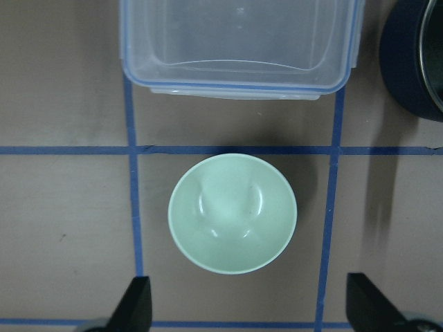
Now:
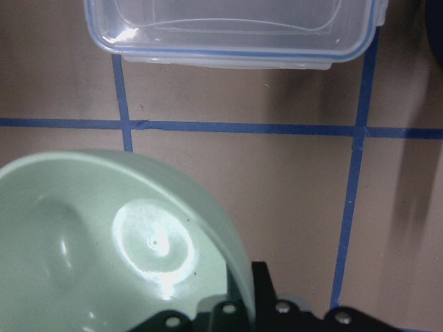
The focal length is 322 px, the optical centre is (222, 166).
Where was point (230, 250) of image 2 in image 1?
moved
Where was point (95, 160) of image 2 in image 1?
moved
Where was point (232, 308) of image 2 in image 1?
on the gripper
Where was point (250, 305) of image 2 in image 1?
on the gripper
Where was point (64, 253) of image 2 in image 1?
out of view
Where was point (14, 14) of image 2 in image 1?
out of view
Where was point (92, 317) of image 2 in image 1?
out of view
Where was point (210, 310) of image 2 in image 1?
on the gripper
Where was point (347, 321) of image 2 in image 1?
on the gripper
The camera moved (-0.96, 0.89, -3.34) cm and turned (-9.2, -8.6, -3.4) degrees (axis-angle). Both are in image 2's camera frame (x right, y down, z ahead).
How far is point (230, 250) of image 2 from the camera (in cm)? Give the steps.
Same point in image 1: it moved, so can't triangulate
Depth by eye ≈ 12.2 cm
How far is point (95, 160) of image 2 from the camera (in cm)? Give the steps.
Same point in image 1: it moved, so can't triangulate
Depth by eye ≈ 12.6 cm
